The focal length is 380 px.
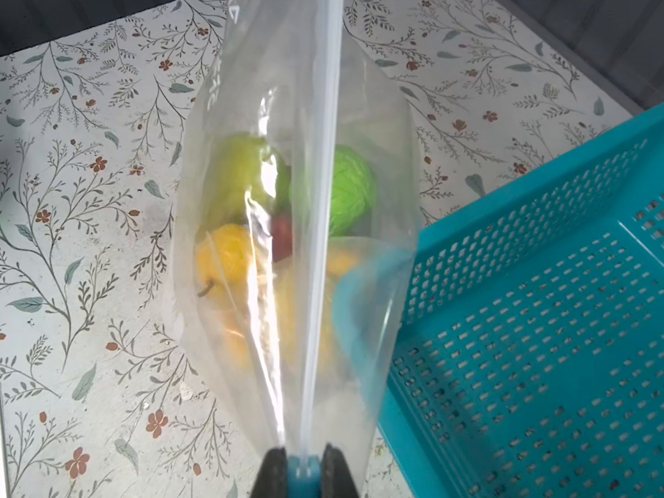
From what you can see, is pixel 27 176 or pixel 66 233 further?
pixel 27 176

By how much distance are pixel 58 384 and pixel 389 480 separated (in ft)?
0.93

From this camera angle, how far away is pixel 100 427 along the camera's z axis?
0.29 metres

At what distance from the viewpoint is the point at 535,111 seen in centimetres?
46.5

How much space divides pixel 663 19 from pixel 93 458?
0.70 metres

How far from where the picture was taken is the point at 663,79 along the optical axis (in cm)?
47.0

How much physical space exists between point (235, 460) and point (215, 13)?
0.54 m

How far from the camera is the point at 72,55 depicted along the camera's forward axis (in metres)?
0.49

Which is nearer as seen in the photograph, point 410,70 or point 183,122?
point 183,122

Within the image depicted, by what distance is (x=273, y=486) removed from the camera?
7.8 cm

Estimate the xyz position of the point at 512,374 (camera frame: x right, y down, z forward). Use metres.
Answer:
(0.149, 0.098, 0.325)

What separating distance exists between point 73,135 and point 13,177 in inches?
3.03

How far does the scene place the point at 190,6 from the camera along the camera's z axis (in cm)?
54.4

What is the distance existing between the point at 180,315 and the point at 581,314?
0.36m

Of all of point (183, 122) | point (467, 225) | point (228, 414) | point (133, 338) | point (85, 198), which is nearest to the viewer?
point (467, 225)

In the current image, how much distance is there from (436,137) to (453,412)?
0.28 m

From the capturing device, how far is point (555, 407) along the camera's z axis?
12.34 inches

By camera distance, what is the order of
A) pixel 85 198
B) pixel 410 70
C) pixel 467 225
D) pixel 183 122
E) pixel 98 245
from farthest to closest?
pixel 410 70 → pixel 183 122 → pixel 85 198 → pixel 98 245 → pixel 467 225

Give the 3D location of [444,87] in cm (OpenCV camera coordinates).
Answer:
(13.7, -18.6, 47.9)

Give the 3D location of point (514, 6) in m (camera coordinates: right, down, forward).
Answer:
(0.254, -0.319, 0.556)

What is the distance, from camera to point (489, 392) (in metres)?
0.32

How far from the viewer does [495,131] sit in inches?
17.69

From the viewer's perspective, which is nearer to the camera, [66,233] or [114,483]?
[114,483]
